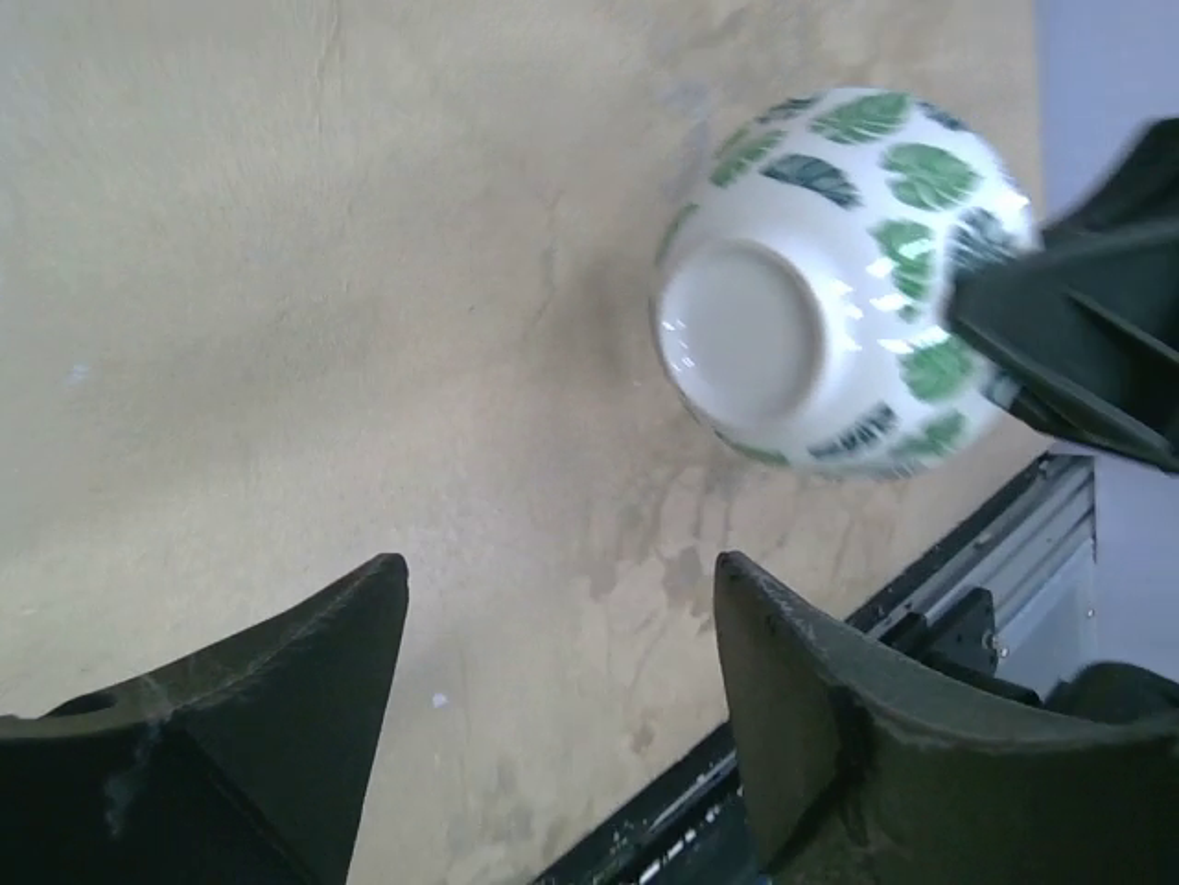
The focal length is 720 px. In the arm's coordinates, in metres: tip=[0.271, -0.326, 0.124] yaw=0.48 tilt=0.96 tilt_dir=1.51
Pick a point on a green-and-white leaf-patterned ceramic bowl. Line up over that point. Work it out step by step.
Green-and-white leaf-patterned ceramic bowl: at (837, 216)
Going straight down, the gripper lands at: (372, 509)
Error right in the image ≈ 0.076 m
Error up in the image ≈ 0.081 m
Image right, in the arm's axes = (cos(yaw), sin(yaw)) = (cos(0.48), sin(0.48)) = (0.887, 0.462)
Image up, in the arm's axes = (-sin(yaw), cos(yaw)) = (-0.462, 0.887)
Move = error right · image right + error up · image up = 0.076 · (0.887, 0.462) + 0.081 · (-0.462, 0.887) = (0.030, 0.107) m
Target = tip + move = (0.271, -0.326) + (0.030, 0.107) = (0.301, -0.219) m
Length of the move = √(0.030² + 0.107²) = 0.111 m
Lined up before moving (within 0.02 m)? 0.111 ≥ 0.02, so no
